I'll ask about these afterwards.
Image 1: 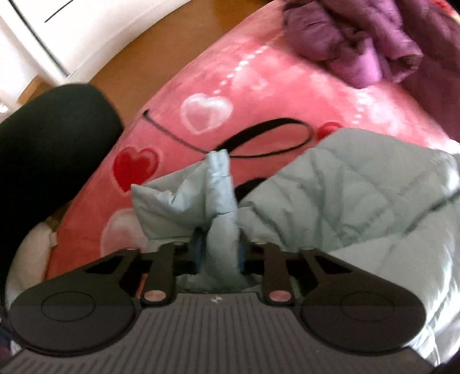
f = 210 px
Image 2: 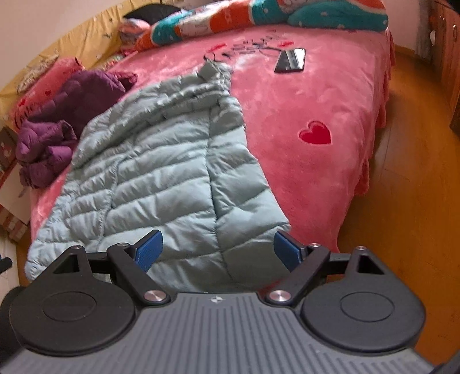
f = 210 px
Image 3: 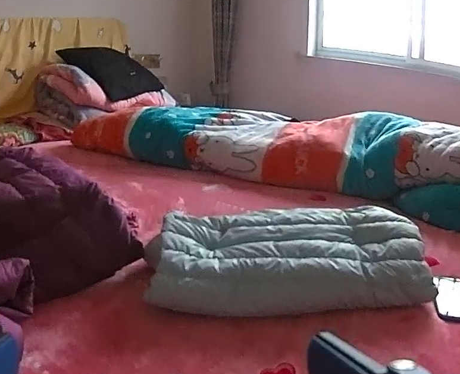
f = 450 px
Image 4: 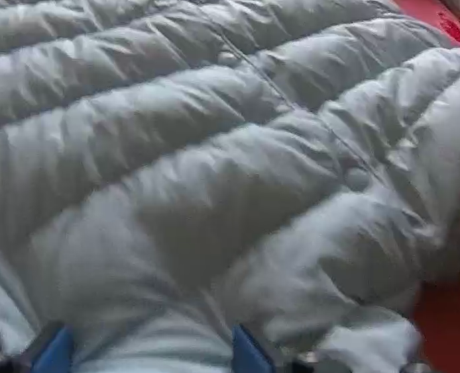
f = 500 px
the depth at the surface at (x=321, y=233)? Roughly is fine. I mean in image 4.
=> 18 centimetres
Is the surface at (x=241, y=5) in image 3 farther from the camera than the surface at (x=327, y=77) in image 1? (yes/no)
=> yes
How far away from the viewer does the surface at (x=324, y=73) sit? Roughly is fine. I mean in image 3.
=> 241 centimetres
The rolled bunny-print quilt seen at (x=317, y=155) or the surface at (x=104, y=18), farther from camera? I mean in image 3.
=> the surface at (x=104, y=18)
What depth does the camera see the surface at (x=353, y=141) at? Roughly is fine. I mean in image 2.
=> 26 centimetres
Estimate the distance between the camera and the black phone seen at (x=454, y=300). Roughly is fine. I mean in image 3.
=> 62 centimetres
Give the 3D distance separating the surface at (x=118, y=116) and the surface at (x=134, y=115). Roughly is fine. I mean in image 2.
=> 8 centimetres
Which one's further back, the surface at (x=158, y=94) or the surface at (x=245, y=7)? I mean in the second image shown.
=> the surface at (x=245, y=7)
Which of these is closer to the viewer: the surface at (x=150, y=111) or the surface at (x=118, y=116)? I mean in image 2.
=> the surface at (x=150, y=111)
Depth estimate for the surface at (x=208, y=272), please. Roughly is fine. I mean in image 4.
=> 17 centimetres
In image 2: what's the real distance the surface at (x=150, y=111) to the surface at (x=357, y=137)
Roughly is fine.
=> 33 centimetres
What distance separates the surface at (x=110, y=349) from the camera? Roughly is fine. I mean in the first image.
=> 3 centimetres
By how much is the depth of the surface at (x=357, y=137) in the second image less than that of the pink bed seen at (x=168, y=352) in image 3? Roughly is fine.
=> 24 centimetres
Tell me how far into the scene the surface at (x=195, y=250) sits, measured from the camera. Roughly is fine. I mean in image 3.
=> 62 centimetres
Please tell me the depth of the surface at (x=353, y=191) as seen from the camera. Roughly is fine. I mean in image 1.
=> 13 centimetres
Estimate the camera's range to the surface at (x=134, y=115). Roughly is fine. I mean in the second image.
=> 34 centimetres
